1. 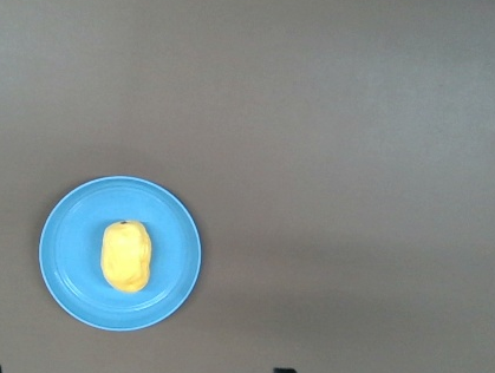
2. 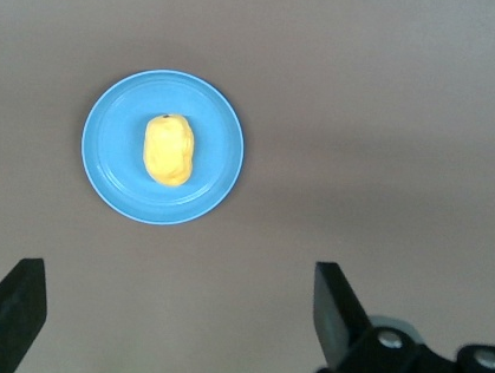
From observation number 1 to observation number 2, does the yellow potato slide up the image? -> yes
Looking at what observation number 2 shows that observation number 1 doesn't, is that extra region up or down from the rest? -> down
